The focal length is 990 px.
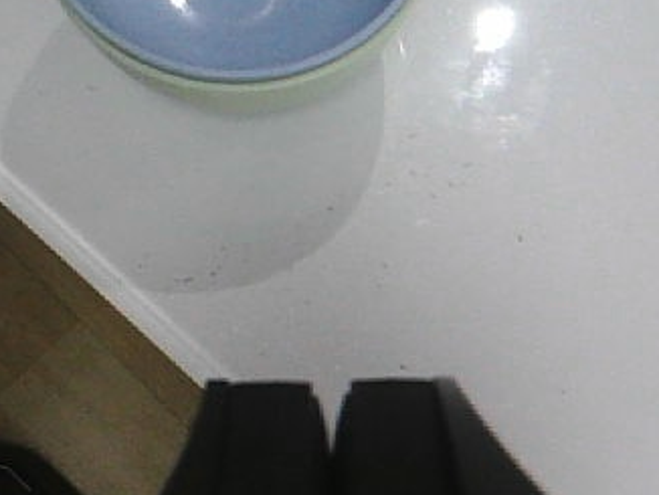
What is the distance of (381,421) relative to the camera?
0.106 meters

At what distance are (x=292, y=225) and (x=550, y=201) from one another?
0.098 meters

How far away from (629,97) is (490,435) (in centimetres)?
31.8

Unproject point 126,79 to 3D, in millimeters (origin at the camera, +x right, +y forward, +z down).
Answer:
(-80, 387, -66)

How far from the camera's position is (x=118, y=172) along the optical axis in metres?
0.373

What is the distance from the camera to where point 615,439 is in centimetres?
34.8

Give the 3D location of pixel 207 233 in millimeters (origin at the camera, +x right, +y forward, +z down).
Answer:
(-45, 366, -5)

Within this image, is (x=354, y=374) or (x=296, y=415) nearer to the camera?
(x=296, y=415)

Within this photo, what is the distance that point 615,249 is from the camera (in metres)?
0.371

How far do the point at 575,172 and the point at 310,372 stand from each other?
0.418 ft

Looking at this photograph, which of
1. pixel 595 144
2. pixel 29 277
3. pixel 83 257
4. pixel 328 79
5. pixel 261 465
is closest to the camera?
pixel 261 465

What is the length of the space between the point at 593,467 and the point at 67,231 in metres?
0.203

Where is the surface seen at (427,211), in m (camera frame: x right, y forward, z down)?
(0.037, 0.373, -0.014)

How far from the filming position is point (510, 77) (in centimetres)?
39.4

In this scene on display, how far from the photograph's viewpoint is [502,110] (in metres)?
0.389

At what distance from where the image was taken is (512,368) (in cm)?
35.5

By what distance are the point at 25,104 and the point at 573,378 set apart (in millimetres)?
228

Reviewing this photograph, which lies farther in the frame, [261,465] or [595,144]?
[595,144]

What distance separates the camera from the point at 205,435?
0.102m

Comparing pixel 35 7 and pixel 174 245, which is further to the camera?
pixel 35 7

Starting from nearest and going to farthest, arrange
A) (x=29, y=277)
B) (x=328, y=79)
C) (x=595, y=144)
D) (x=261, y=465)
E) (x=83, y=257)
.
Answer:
(x=261, y=465), (x=328, y=79), (x=83, y=257), (x=595, y=144), (x=29, y=277)

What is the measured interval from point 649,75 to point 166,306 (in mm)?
210

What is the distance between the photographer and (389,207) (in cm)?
37.3
